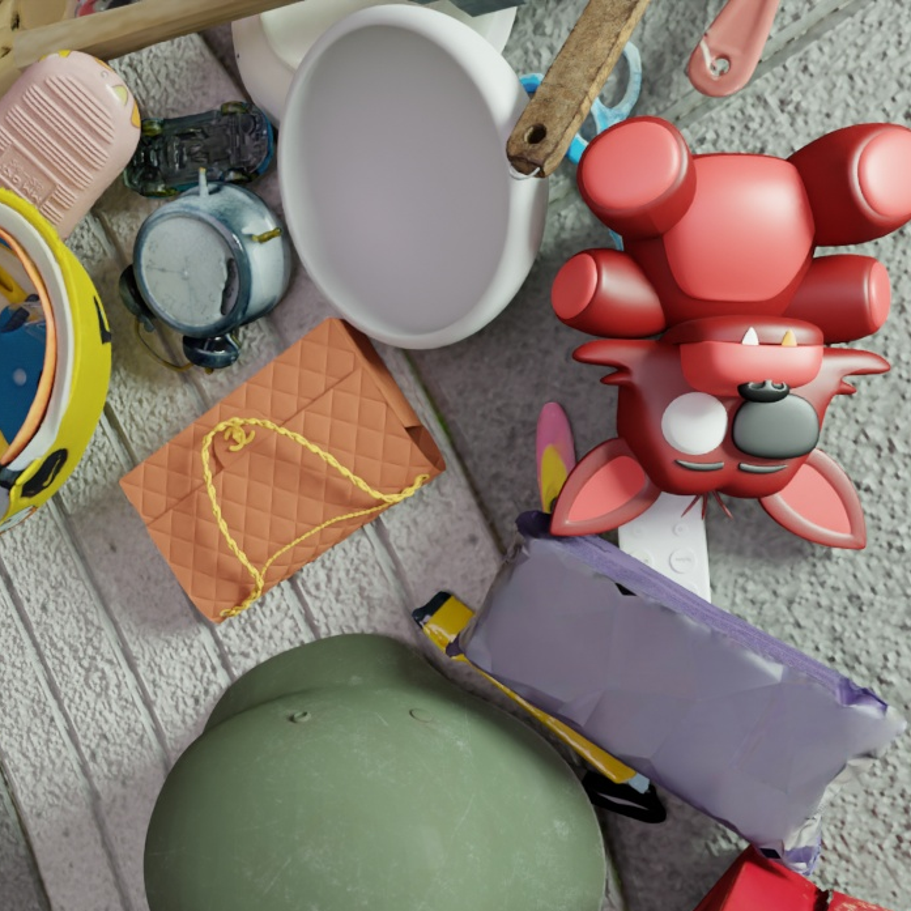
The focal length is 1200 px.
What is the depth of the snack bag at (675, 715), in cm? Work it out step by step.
Opposite edges: (519, 515), (884, 750)
Real size across the view ≈ 21.7 cm
Apparent size = √((884 − 519)² + (750 − 515)²) = 434 px
Depth = focal length × real size ÷ apparent size = 1200 × 21.7 ÷ 434 = 60.0 cm
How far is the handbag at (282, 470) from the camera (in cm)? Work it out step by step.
Opposite edges: (161, 556), (402, 389)
Real size across the view ≈ 17.4 cm
Apparent size = √((402 − 161)² + (556 − 389)²) = 293 px
Depth = focal length × real size ÷ apparent size = 1200 × 17.4 ÷ 293 = 71.3 cm
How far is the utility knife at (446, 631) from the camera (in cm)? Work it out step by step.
Opposite edges: (434, 596), (638, 792)
Real size across the view ≈ 15.6 cm
Apparent size = √((638 − 434)² + (792 − 596)²) = 283 px
Depth = focal length × real size ÷ apparent size = 1200 × 15.6 ÷ 283 = 66.1 cm
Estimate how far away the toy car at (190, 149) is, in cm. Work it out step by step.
Opposite edges: (123, 172), (275, 144)
Real size across the view ≈ 9.6 cm
Apparent size = √((275 − 123)² + (172 − 144)²) = 155 px
Depth = focal length × real size ÷ apparent size = 1200 × 9.6 ÷ 155 = 74.3 cm
